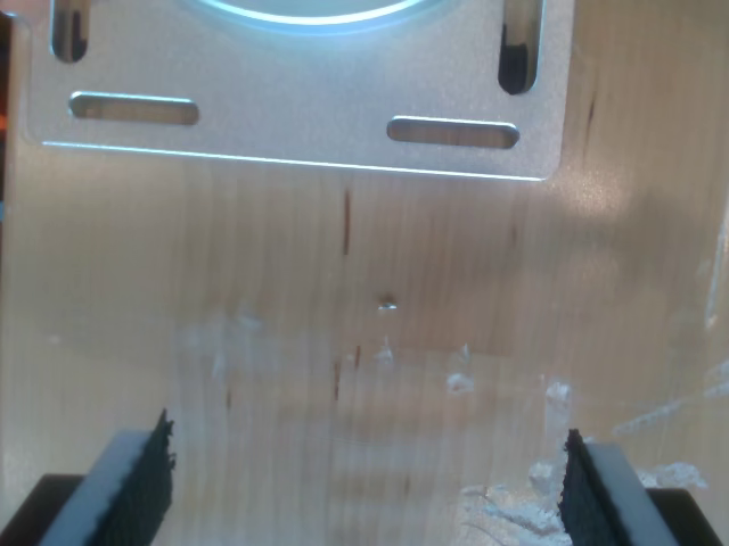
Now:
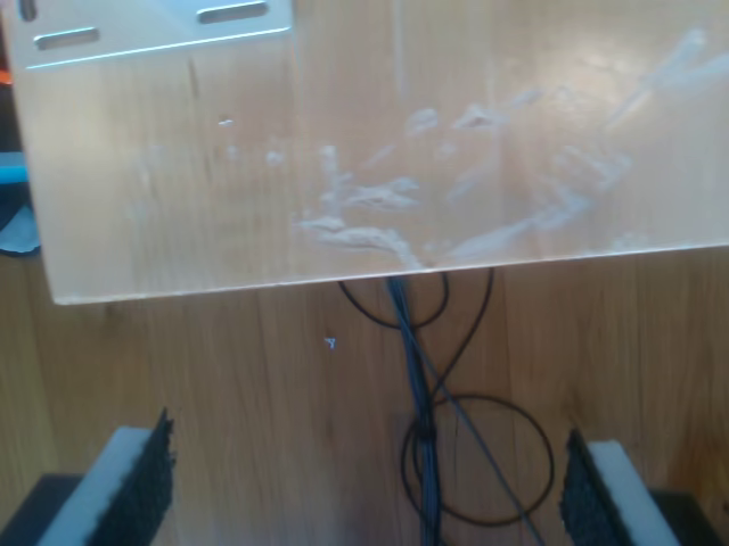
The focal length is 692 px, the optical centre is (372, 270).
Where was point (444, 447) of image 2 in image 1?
out of view
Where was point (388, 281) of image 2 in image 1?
hidden
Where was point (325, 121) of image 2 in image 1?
[567, 340]
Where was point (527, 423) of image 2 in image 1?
out of view
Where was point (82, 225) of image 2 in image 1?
[84, 430]
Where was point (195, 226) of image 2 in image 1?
[288, 471]
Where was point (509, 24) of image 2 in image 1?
out of view
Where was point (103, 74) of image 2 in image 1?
[186, 183]
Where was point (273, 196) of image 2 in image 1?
[443, 447]
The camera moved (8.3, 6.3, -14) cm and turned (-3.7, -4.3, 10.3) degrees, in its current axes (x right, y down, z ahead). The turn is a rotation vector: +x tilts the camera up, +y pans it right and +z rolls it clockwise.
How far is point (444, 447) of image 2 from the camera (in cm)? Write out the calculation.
Match in image 1: out of view, so can't triangulate
Depth by eye ≈ 59.6 cm
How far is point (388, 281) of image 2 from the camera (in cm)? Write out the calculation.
Match in image 1: hidden, so can't triangulate
Depth by eye ≈ 56.8 cm
